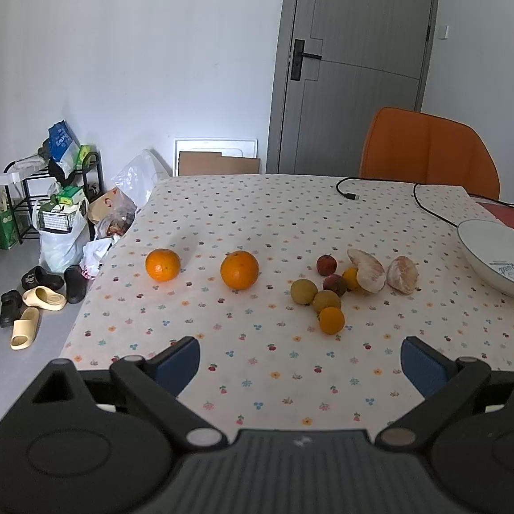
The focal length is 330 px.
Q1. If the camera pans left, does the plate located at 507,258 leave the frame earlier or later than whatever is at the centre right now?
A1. Earlier

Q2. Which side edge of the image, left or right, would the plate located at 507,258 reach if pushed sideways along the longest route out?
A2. Left

